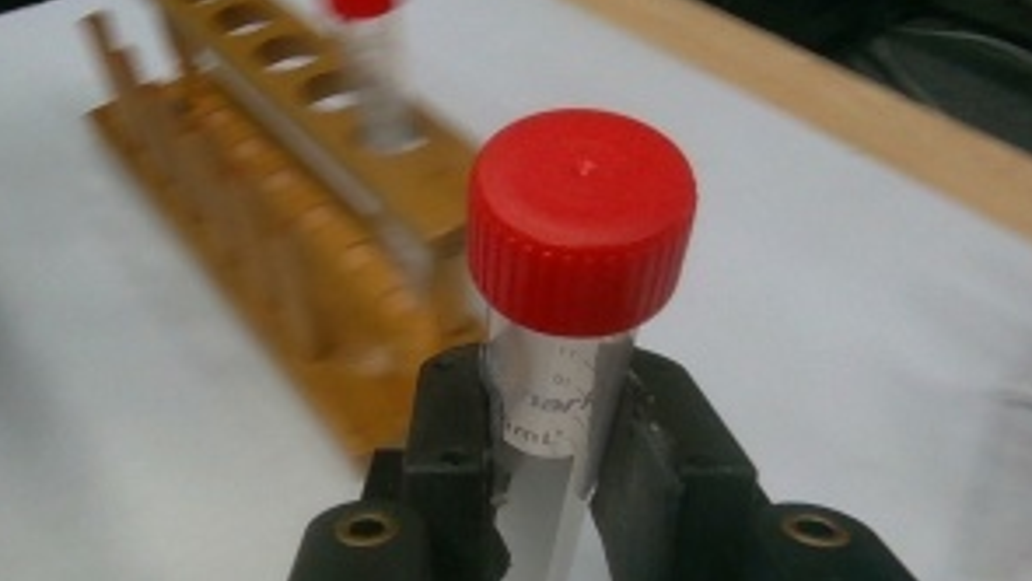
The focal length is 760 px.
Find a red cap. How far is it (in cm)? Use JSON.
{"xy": [582, 197], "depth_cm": 5.7}
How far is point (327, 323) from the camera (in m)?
0.27
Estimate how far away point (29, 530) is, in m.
0.24
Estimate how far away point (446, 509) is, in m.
0.07
